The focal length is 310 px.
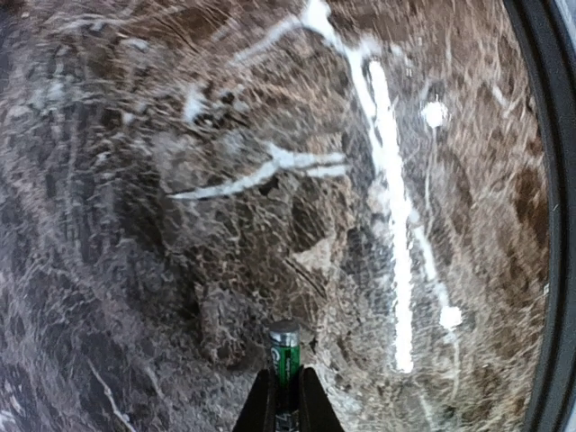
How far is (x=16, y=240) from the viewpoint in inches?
4.82

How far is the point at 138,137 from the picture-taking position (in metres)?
0.119

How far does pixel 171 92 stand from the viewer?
11.8cm

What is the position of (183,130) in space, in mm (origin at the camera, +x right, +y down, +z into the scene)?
(-40, -36, 119)

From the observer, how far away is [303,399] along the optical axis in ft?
0.235

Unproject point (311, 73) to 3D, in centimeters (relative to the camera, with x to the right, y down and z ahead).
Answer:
(1.3, -5.9, 11.7)

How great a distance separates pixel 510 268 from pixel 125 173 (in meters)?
0.182

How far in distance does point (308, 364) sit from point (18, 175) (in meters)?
0.173

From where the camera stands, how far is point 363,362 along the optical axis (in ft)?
0.398

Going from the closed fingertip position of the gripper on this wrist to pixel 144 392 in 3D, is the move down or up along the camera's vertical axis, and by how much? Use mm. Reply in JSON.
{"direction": "down", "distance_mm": 32}

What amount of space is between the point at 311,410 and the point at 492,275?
107 millimetres

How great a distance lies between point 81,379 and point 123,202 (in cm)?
10.1

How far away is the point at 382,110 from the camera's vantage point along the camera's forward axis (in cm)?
11.7

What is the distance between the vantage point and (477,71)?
115mm

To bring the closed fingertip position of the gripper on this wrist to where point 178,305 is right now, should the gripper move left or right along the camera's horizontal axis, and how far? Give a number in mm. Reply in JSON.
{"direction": "left", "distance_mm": 45}

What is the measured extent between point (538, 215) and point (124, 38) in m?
0.220

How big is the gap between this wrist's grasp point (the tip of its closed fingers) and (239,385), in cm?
4.2

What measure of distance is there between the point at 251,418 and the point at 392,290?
3.15 inches

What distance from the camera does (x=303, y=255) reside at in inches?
4.72

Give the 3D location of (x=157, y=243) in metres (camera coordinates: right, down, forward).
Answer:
(-0.051, 0.011, 0.121)

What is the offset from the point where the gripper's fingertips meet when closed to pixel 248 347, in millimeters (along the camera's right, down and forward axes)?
(-16, 1, 30)

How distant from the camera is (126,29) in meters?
0.117
